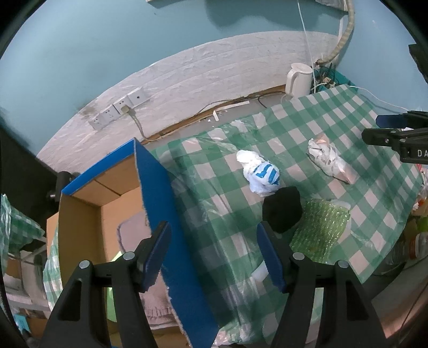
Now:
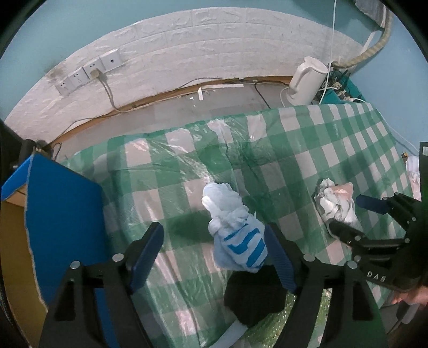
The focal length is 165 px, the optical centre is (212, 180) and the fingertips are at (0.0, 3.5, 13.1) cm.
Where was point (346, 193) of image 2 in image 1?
[324, 142]
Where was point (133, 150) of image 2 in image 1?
[188, 144]
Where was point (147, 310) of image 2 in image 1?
[209, 242]
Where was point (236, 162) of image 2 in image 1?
[252, 141]
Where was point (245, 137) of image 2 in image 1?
[254, 127]
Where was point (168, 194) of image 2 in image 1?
[216, 164]
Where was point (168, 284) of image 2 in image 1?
[224, 215]
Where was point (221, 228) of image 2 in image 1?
[250, 168]
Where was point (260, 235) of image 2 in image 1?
[273, 167]
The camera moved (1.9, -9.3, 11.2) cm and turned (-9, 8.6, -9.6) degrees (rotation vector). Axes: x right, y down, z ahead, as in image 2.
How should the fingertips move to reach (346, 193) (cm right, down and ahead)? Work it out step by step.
Match in image 1: (324, 142)
Lens distortion: too large to triangulate
Depth ~ 14.5 cm
Right of the camera ~ 15.6 cm
Down from the camera ~ 1.6 cm
From the fingertips = (right, down, depth) - fingertips = (15.6, 1.6, 14.5) - (0.0, 3.5, 13.1) = (15.6, -1.9, 1.4) cm
Between the fingers? no
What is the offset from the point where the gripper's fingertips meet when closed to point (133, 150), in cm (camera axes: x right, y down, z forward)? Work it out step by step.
Match in image 1: (188, 144)
Lens distortion: small
With the camera's turn undone = (188, 144) rotated by (9, -8.6, 9.6) degrees = (169, 108)
Parallax in y = 108 - 150 = -42 px
Pixels from centre = 108 - 180 = -72 px
Depth = (focal length * move down - pixels from centre * move ahead) / parallax = (165 * (-9.3) - (-72) * 11.2) / (-42) = (-1534.5 - (-806.4)) / (-42) = -728.1 / (-42) = 17.3 cm
Right of the camera ~ -9.2 cm
Down from the camera ~ -3.4 cm
From the fingertips = (right, down, depth) - fingertips = (-9.2, -3.4, 17.3) - (0.0, 3.5, 13.1) = (-9.2, -6.9, 4.2) cm
Between the fingers? no
